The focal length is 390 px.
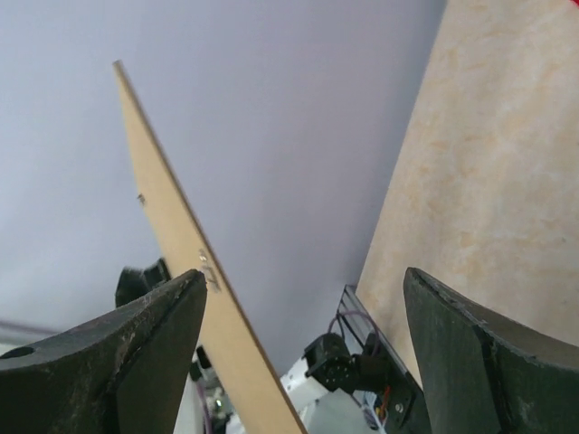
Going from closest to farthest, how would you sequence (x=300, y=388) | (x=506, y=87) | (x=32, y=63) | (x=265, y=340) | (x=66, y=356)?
(x=66, y=356) → (x=506, y=87) → (x=300, y=388) → (x=32, y=63) → (x=265, y=340)

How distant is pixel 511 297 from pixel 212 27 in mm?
725

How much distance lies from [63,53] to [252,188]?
0.444m

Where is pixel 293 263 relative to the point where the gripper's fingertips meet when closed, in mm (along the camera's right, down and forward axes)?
(6, 91, 800)

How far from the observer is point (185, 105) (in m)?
0.825

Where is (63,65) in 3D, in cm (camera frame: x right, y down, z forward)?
(-43.2, -29.2, 77.7)

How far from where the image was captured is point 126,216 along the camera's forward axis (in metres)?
0.863

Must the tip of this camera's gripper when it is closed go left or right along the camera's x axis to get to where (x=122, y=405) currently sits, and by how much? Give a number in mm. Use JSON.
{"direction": "left", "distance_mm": 41}

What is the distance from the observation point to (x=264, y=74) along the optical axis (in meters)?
0.831

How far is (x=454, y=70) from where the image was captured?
70.6cm

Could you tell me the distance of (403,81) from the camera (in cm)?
87.2

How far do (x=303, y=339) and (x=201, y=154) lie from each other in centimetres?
52.5

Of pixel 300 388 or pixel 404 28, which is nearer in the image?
pixel 300 388

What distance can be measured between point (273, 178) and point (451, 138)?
391 mm

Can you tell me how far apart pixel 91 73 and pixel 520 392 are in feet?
2.933

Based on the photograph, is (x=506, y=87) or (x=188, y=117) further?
(x=188, y=117)

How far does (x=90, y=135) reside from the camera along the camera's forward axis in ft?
2.672

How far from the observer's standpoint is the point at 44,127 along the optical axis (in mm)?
801

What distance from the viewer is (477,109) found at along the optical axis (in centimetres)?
61.4

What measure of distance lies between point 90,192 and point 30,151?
13.2 cm

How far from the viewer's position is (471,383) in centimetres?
8.5

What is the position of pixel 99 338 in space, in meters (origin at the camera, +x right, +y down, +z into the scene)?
(-0.039, 0.025, 0.082)

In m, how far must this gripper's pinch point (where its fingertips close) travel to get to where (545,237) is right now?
0.406

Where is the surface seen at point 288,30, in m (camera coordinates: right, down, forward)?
(-0.001, -0.389, 0.816)

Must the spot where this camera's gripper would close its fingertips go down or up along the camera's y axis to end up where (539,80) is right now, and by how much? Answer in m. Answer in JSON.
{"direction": "up", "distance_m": 0.202}

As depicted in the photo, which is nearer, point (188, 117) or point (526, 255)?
point (526, 255)

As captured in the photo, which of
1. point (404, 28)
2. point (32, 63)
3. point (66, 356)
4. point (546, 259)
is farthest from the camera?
point (404, 28)
